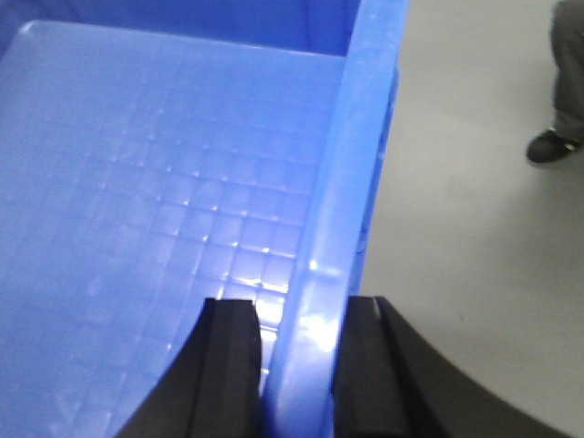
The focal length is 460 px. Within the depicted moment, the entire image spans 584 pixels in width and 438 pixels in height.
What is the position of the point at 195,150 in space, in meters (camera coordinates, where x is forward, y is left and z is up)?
(0.314, 0.067, 0.048)

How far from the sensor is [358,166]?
17.9 centimetres

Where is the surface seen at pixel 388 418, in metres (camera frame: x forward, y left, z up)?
(0.077, -0.016, -0.033)

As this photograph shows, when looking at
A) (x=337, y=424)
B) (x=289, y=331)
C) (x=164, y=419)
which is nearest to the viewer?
(x=164, y=419)

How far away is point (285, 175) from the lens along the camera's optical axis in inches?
12.08

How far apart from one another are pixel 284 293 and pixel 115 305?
0.102 meters

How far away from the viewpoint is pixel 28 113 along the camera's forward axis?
34.7 cm

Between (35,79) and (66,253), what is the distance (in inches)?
6.10

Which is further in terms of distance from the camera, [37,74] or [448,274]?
[448,274]

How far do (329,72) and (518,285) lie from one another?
1029 millimetres

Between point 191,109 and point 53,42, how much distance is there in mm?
140

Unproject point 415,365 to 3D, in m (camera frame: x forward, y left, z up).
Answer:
(0.082, -0.022, -0.026)

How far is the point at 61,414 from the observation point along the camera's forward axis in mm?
264

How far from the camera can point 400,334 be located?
9.2 centimetres

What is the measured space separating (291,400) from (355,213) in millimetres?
76

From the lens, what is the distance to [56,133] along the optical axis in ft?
1.094

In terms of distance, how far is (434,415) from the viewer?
0.067 meters

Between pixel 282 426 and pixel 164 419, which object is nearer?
pixel 164 419

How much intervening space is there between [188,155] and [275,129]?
0.207ft

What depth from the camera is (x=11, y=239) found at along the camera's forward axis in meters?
0.306

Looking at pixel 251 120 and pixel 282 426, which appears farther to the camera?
pixel 251 120

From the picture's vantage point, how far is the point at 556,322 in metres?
1.137

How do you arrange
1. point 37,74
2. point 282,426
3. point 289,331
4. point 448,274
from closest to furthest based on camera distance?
point 282,426 → point 289,331 → point 37,74 → point 448,274
